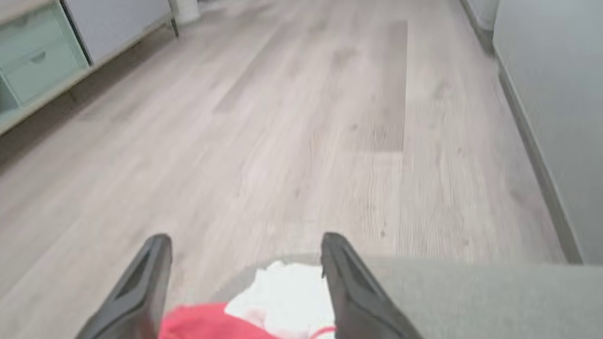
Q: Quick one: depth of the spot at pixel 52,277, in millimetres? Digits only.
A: 862
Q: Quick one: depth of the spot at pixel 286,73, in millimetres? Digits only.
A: 1747
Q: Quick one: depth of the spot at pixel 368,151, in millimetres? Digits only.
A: 1142
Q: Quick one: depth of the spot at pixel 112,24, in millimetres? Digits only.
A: 1967
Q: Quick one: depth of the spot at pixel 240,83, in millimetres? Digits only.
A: 1731
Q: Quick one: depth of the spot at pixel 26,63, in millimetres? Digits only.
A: 1481
